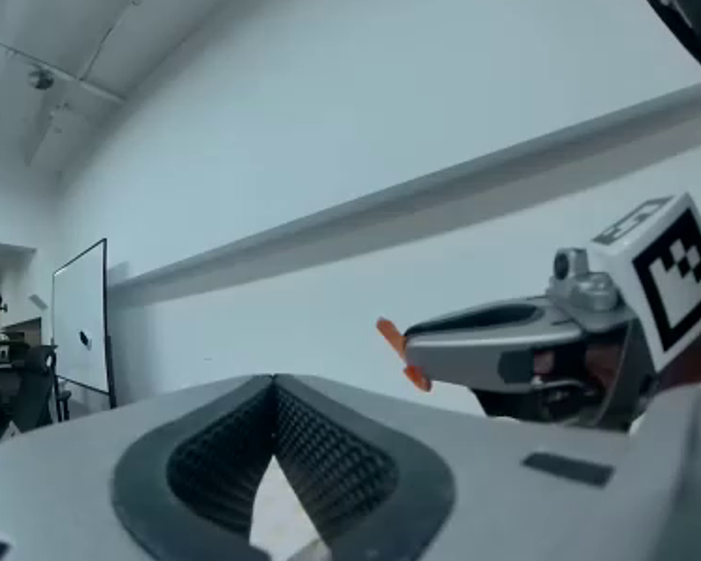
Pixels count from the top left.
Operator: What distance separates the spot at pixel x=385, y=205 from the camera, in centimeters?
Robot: 104.0 cm
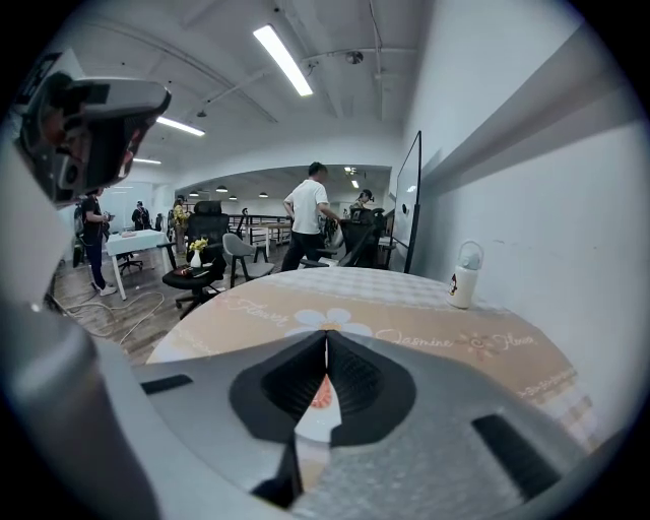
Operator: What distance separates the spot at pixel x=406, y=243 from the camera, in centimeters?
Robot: 117.3 cm
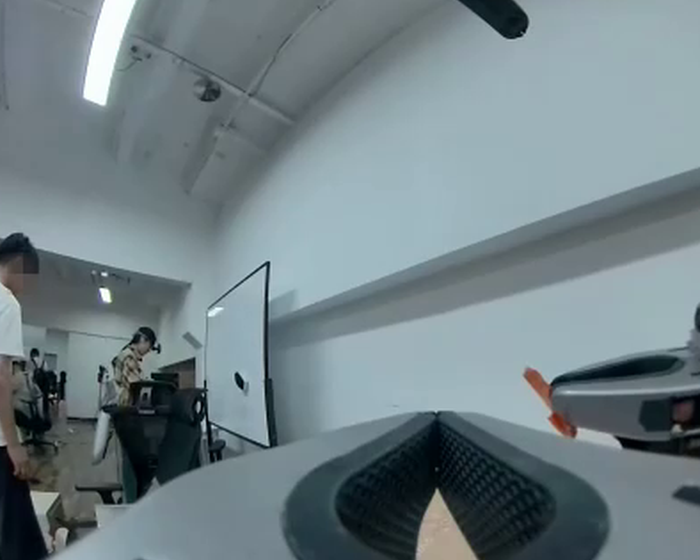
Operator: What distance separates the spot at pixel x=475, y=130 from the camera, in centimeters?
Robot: 81.6 cm
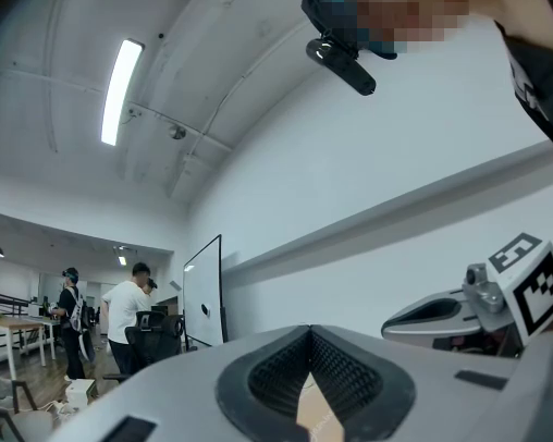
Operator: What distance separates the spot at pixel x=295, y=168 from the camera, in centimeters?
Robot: 112.2 cm
